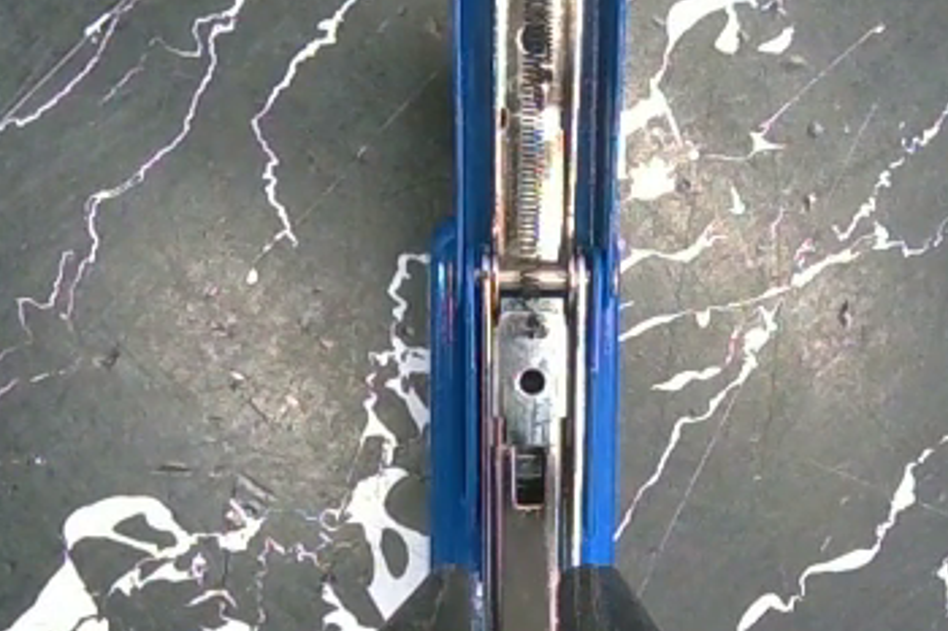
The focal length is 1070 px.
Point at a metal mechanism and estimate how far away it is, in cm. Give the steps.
Location: (537, 272)
Edge pixels: (480, 410), (583, 412)
Size in pixels = √((583 - 480)² + (412 - 410)²) = 103 px
Physical size ≈ 1.6 cm
Depth = focal length × physical size / size in pixels = 1070 × 1.6 / 103 = 16.6 cm
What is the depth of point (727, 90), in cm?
17.8
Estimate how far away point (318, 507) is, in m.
0.196
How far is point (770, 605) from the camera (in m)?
0.211
